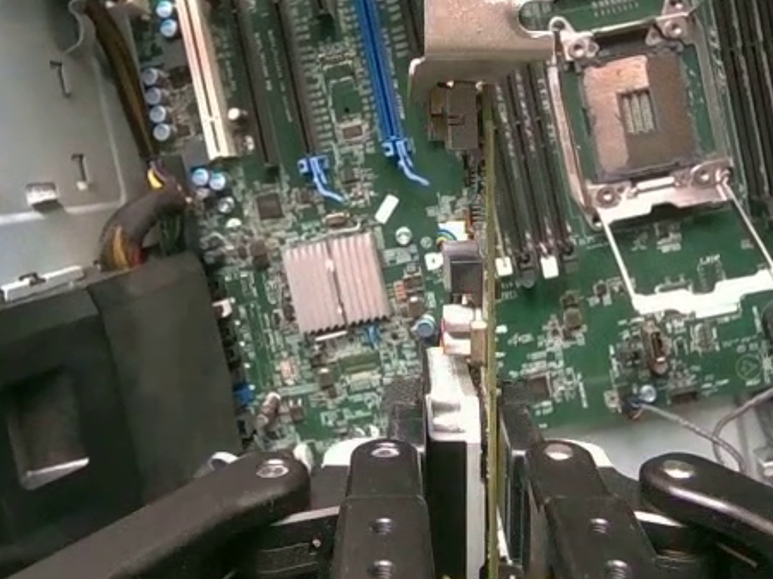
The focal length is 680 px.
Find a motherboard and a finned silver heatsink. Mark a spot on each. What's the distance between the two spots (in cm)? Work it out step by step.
Motherboard: at (667, 155), depth ≈ 32.1 cm
Finned silver heatsink: at (335, 275), depth ≈ 32.6 cm
Gap in the image plane ≈ 16.8 cm
Depth gap = 32.6 − 32.1 = 0.5 cm
Distance = √(gap in the image plane² + depth gap²) = √(16.8² + 0.5²) = 16.8 cm
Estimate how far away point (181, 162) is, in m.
0.33
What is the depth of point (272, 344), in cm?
33.5
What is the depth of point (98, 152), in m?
0.29
